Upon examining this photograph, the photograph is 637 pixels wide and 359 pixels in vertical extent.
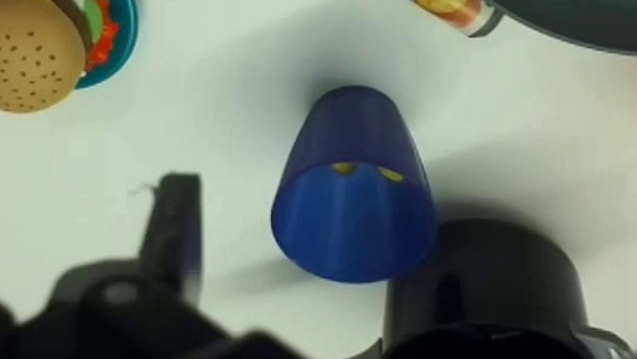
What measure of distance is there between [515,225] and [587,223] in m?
0.04

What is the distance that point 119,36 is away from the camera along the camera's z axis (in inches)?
17.03

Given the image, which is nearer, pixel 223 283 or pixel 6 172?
pixel 6 172

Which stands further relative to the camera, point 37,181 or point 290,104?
point 37,181

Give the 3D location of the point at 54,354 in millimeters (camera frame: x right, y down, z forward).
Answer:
(-33, 22, 113)

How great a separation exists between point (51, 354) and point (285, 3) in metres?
0.34

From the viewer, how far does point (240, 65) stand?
45.8 centimetres

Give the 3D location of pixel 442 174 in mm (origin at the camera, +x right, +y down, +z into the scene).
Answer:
(68, -4, 498)

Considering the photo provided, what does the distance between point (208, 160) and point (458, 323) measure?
0.16 metres

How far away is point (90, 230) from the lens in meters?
0.55

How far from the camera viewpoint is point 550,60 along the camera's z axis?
1.462ft

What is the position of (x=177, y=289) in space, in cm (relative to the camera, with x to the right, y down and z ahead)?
(-2.0, 1.5, 12.6)

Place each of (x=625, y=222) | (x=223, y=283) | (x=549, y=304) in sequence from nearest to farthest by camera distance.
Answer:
(x=549, y=304) → (x=625, y=222) → (x=223, y=283)

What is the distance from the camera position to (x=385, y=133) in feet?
1.38

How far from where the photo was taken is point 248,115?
0.48m

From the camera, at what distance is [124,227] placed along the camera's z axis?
1.777ft

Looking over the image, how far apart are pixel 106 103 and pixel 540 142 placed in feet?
0.77

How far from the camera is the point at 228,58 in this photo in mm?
456

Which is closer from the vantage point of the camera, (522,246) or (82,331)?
(82,331)

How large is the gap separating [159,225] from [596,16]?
28.1 cm

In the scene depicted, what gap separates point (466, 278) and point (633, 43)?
0.16 metres

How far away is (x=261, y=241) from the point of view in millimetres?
542

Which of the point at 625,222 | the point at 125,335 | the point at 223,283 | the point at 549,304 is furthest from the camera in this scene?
the point at 223,283
